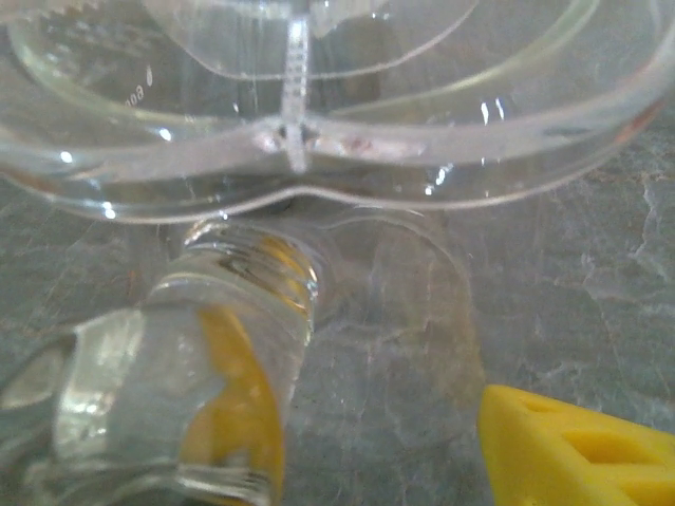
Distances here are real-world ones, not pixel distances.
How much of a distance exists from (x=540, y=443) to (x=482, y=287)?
0.282 ft

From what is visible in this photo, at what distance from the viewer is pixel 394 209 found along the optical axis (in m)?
0.17

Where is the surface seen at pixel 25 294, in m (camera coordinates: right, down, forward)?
(-0.121, 0.016, 0.161)

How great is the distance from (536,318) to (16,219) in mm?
217

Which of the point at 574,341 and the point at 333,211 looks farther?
the point at 333,211

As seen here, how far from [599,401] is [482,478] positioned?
0.144 ft

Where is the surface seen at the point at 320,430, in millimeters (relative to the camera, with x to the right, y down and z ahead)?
(-5, 55, 127)

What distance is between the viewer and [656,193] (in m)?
0.16

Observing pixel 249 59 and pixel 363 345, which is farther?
pixel 249 59

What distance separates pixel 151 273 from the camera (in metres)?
0.16

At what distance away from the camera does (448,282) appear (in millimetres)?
150

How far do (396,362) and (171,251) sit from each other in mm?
98

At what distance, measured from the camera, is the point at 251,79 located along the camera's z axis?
212 millimetres

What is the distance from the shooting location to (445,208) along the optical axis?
16.7 centimetres

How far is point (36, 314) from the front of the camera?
156 mm

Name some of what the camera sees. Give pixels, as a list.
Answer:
- clear dripper (298, 74)

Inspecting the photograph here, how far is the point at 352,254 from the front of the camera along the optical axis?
159 mm

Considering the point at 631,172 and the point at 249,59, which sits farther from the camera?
the point at 249,59
